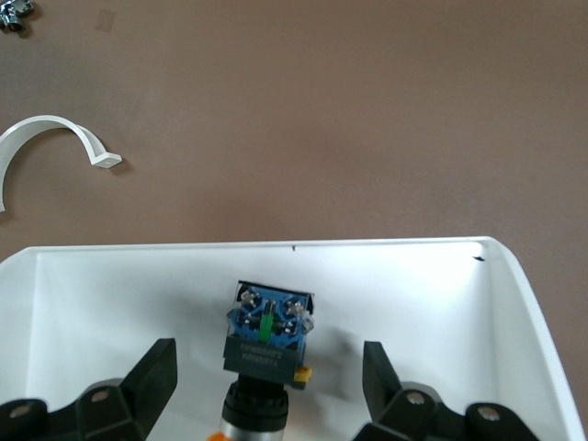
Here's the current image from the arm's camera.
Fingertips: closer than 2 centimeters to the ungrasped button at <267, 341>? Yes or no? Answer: Yes
